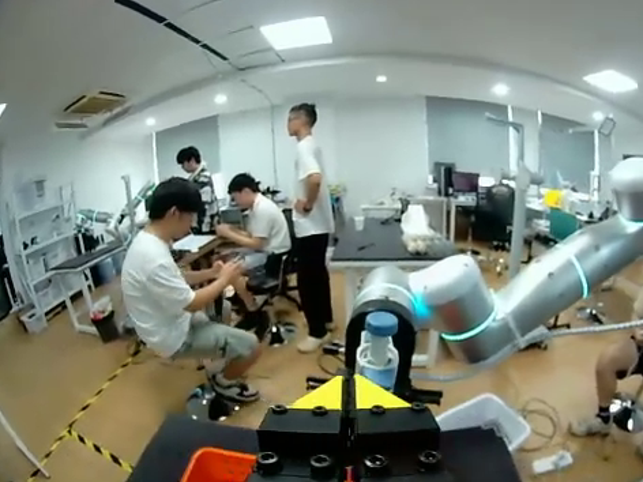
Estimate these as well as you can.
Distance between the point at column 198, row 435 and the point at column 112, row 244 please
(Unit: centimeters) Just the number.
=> 318
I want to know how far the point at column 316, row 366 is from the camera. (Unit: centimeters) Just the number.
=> 180
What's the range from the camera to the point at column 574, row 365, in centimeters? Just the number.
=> 128
